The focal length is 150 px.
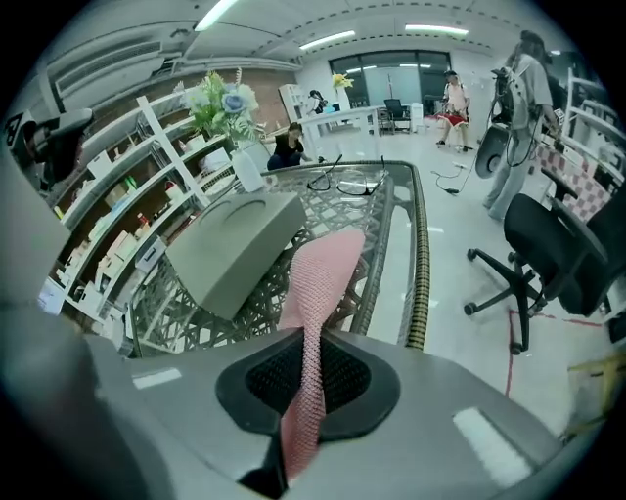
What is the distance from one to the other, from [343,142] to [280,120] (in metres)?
3.608

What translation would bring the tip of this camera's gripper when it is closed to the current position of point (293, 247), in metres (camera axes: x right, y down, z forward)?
(-0.021, -0.062, 0.116)

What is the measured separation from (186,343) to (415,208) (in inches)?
16.34

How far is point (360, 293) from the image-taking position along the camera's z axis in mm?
151

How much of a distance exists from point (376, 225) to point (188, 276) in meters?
0.268

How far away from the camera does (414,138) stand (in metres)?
2.551

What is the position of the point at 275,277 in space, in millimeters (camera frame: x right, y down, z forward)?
(-50, 33, 196)

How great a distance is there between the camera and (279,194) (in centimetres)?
21.4

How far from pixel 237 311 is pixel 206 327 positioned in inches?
2.83

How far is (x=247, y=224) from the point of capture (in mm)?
189

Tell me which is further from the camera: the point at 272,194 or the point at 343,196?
the point at 343,196

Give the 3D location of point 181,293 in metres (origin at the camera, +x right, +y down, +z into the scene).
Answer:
(-0.259, 0.079, 0.230)

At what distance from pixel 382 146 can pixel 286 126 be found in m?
2.812

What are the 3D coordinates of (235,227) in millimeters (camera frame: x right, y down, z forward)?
(-109, -38, 193)

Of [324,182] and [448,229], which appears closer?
[324,182]

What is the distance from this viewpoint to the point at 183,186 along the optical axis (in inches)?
64.02

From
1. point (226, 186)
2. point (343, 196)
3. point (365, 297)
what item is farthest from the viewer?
point (226, 186)

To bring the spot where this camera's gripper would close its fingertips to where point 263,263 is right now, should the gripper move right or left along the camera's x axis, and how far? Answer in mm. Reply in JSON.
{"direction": "left", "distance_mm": 56}

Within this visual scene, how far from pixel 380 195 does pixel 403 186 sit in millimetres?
58

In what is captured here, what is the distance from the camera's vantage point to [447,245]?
32.77 inches

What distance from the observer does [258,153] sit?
7.574ft

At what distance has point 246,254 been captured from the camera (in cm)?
16.2

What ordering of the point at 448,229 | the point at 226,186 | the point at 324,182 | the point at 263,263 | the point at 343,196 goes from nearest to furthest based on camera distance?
1. the point at 263,263
2. the point at 343,196
3. the point at 324,182
4. the point at 448,229
5. the point at 226,186

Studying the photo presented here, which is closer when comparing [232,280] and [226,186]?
[232,280]

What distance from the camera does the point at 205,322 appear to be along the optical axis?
0.590 feet

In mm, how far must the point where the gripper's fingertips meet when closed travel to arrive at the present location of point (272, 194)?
193
